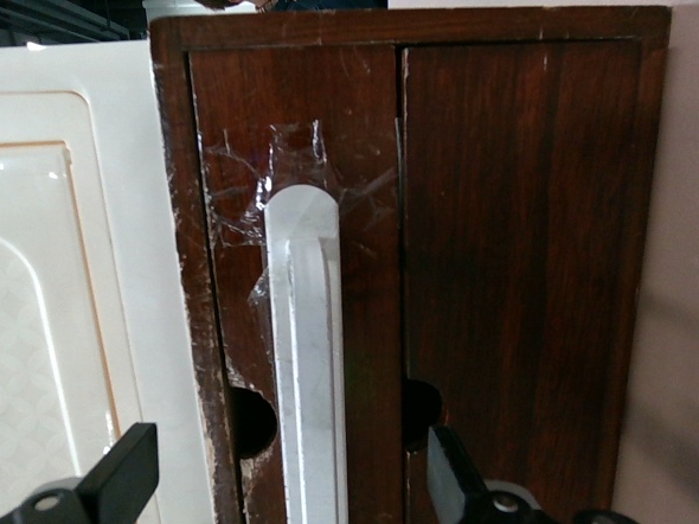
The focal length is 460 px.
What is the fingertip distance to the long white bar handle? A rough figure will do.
~0.02 meters.
